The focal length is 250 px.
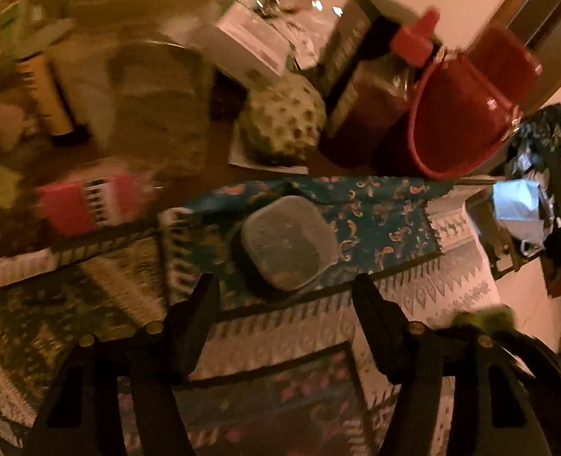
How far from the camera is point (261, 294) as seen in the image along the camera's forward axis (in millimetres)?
178

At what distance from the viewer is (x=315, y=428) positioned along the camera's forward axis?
0.14 meters

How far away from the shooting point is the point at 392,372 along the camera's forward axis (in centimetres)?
6.5

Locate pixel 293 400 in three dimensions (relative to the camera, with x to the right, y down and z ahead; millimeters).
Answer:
(9, 124, 149)

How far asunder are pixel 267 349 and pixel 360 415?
0.311ft

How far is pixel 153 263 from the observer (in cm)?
16.7

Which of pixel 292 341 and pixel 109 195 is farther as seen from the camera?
pixel 292 341

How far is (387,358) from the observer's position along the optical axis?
0.07m

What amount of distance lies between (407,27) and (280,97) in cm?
11.5

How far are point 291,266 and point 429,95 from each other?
0.17 meters

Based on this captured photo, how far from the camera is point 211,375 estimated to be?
14.7 cm

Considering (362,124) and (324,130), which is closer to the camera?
(362,124)

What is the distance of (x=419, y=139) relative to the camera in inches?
7.09

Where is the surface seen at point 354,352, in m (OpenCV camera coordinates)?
(0.056, 0.097, 0.173)

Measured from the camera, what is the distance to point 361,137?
0.19 metres

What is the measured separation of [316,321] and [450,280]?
16.4cm

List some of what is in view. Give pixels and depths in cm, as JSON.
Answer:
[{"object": "pale squarish lid", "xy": [289, 243], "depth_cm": 15.7}]

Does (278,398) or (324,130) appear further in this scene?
(324,130)
